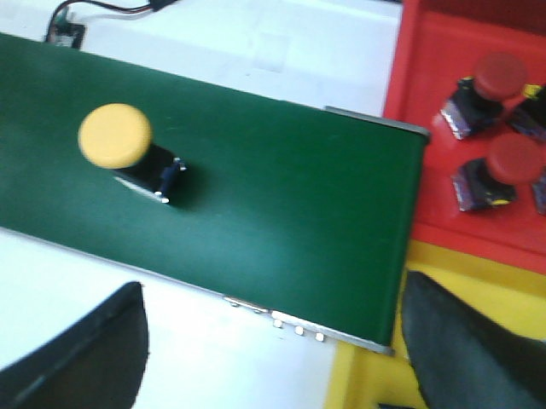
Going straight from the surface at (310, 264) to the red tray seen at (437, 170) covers 16 centimeters.
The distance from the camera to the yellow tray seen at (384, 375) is 33 centimeters.
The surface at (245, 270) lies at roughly 28 centimeters from the camera.
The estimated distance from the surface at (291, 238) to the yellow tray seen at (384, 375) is 14 centimeters.
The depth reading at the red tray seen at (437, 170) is 37 centimeters.
